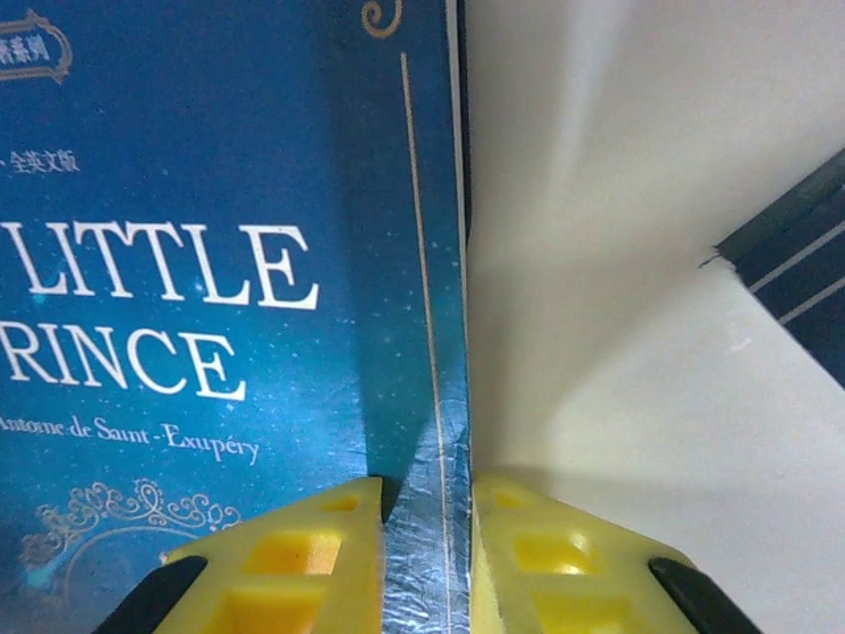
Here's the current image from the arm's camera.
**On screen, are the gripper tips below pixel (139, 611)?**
no

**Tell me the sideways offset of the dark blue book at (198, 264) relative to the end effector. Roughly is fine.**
left: 3 cm

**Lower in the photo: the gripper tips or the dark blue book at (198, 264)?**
the gripper tips

